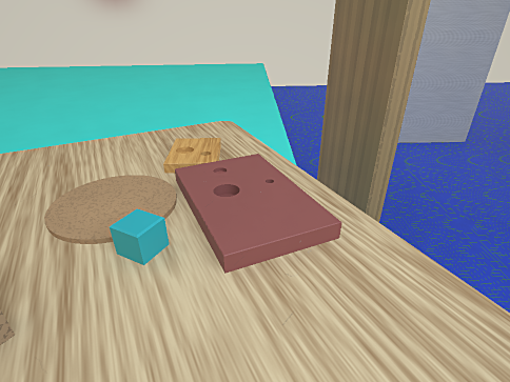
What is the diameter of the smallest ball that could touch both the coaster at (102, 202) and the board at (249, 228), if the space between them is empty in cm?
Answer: 0.6
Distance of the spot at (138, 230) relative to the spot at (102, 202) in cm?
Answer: 8.8
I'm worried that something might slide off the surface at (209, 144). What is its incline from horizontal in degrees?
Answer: 0
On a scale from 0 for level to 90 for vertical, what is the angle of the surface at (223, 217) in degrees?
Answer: 0
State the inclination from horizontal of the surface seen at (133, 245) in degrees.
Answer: 90
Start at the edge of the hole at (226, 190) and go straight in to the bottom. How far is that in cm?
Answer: 0.9
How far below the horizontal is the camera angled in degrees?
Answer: 29
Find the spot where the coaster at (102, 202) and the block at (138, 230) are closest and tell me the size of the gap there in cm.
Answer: 0.4
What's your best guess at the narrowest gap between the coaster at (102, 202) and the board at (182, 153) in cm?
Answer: 1.7
